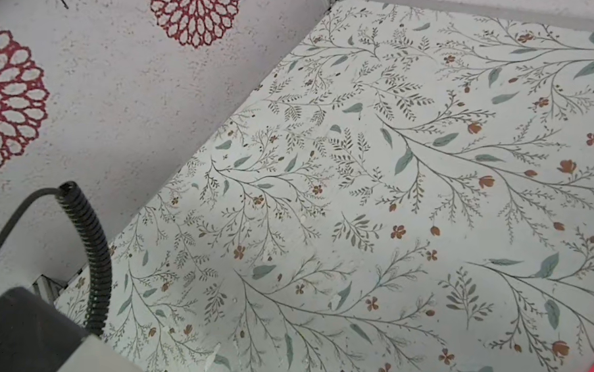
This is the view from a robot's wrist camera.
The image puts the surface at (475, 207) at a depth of 18 in.
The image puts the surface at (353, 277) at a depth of 19 in.
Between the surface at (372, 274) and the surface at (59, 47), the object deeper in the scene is the surface at (59, 47).
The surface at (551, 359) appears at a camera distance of 14 in.
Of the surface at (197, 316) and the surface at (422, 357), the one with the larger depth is the surface at (197, 316).
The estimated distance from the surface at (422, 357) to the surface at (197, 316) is 11 in.
